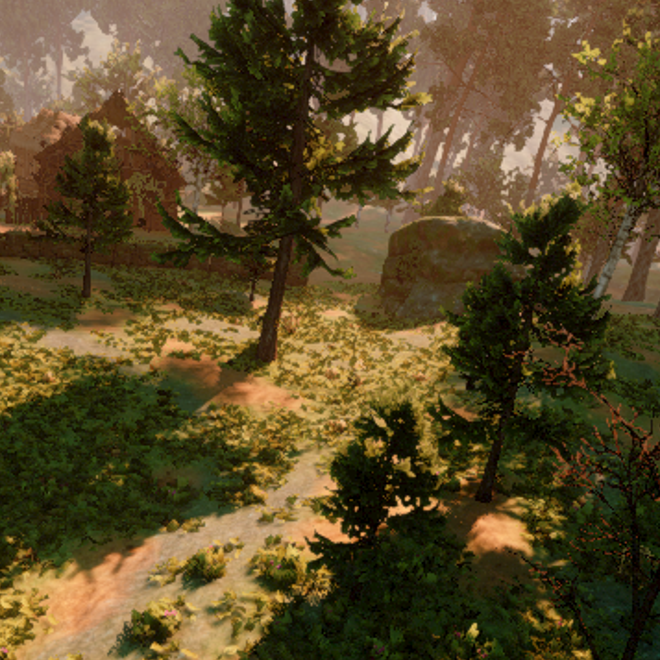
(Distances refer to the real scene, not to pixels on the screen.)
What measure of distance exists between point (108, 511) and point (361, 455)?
6.60m

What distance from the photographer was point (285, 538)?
10.5 meters

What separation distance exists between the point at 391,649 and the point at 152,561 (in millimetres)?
4677

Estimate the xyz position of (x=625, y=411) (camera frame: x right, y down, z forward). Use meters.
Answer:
(8.44, 2.38, 17.11)

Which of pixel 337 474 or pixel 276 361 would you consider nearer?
pixel 337 474

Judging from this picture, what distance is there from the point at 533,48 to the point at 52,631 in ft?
187

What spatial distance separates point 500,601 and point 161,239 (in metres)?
33.2

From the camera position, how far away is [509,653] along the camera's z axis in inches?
318

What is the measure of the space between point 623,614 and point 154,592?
7.51 meters

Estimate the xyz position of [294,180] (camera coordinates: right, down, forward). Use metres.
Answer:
(-1.08, -4.43, 18.06)

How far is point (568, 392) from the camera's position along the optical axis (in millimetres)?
11133

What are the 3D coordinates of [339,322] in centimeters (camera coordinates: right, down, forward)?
(37, -25, 2593)

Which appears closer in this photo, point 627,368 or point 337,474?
point 337,474

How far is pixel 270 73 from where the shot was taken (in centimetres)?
1806

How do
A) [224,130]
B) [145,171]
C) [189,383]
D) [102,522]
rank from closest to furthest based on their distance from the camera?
1. [102,522]
2. [224,130]
3. [189,383]
4. [145,171]

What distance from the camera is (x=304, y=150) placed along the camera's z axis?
1835cm

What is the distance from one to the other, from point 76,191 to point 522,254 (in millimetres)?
16028

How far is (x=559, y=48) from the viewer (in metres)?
53.9

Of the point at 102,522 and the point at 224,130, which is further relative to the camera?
the point at 224,130

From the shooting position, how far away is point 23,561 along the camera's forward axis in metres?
9.95

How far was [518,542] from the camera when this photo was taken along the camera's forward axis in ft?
35.7

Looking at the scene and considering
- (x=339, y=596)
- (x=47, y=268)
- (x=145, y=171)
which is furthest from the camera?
(x=145, y=171)

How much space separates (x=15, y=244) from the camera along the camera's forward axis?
25.2 m
